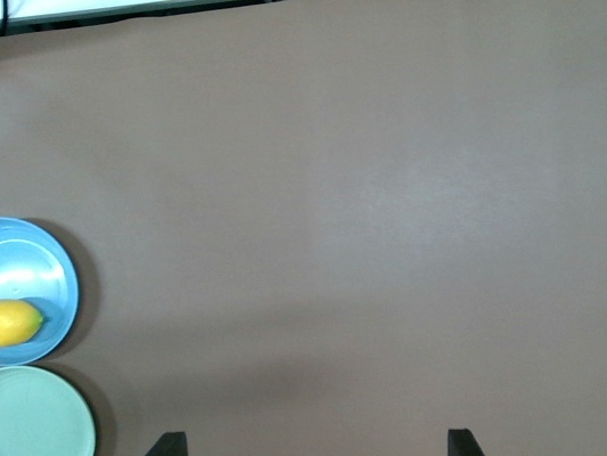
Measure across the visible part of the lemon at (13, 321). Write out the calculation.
Actual span ≈ 5.6 cm
Opposite edges: (13, 300), (13, 344)
Apparent span = 344 - 300 = 44 px
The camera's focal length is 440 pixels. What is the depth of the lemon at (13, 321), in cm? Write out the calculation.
Distance = focal length · actual span / apparent span = 440 · 5.6 / 44 = 56.0 cm
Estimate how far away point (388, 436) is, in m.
0.611
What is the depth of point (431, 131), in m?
0.582
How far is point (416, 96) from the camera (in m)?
0.580
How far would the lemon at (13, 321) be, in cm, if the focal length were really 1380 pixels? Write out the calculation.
Distance = focal length · actual span / apparent span = 1380 · 5.6 / 44 = 175.6 cm
